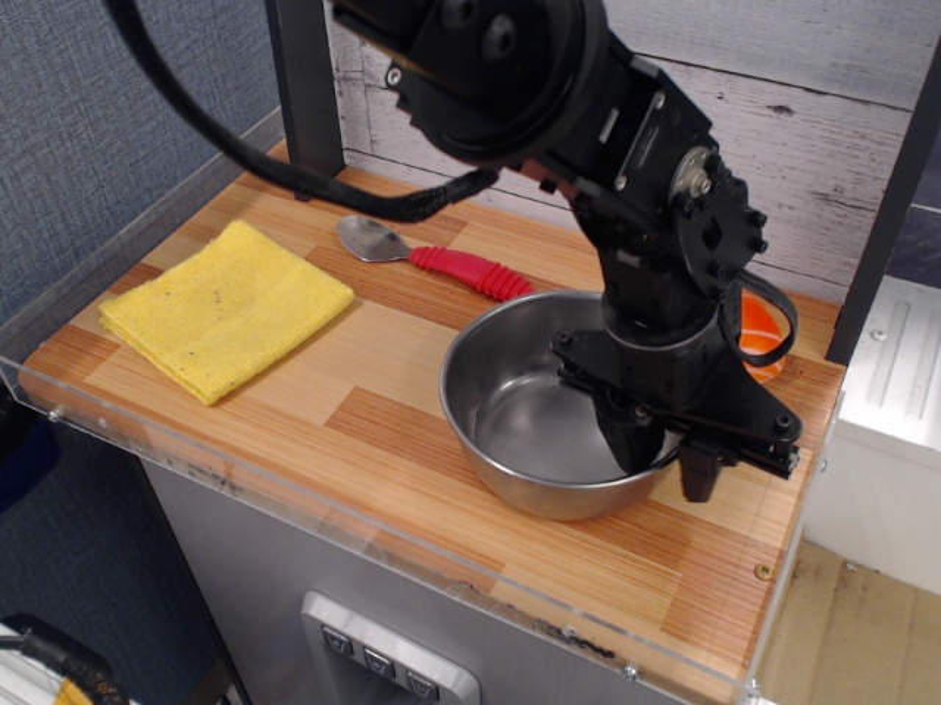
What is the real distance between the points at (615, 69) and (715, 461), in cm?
17.5
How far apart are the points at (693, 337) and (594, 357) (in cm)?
6.5
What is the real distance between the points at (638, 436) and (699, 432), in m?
0.045
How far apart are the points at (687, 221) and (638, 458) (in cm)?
16.8
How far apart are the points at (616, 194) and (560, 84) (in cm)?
5.0
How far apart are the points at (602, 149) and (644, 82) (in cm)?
2.1
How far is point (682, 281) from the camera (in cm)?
27.9
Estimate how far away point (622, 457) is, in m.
0.382
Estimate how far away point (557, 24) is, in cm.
18.1
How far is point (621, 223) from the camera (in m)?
0.252
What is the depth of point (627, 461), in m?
0.383
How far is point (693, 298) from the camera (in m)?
0.291
